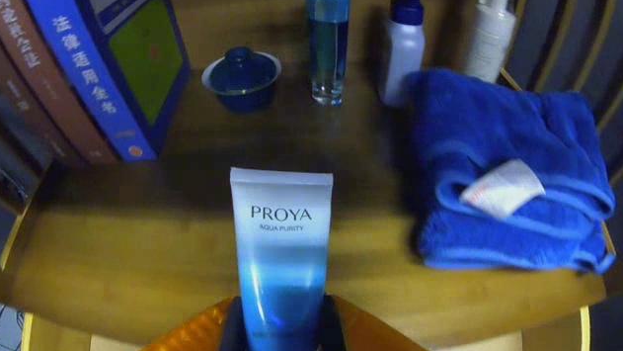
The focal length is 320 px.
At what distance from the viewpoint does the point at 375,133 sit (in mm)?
263

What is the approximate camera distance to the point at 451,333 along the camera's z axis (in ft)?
0.516

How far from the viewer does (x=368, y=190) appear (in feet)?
0.749

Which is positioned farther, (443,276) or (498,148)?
(443,276)

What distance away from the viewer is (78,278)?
180 mm

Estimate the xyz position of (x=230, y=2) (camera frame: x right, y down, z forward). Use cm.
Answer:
(-7.6, -19.6, 26.9)

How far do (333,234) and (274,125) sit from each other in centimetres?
12.4

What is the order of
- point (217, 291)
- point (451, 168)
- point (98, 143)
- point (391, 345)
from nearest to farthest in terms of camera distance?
point (391, 345) → point (451, 168) → point (217, 291) → point (98, 143)

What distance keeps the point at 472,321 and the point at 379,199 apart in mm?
116

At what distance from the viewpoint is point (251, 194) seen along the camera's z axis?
113 mm

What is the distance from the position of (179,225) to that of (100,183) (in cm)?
9.8

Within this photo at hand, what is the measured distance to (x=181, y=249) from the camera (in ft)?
0.657

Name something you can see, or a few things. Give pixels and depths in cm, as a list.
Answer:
- folded blue towel (504,167): 14.8 cm
- wooden countertop (120,241): 20.2 cm
- small blue lidded bowl (241,76): 24.7 cm
- blue cap (407,10): 19.3 cm
- white pump bottle (491,21): 21.0 cm
- white-and-blue cosmetic tube (279,241): 11.6 cm

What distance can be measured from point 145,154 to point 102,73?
96 millimetres

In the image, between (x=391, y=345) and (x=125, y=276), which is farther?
(x=125, y=276)

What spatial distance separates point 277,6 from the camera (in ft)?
0.909

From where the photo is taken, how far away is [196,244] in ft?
0.666

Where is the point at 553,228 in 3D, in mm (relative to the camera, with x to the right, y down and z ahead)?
(129, 32, 134)
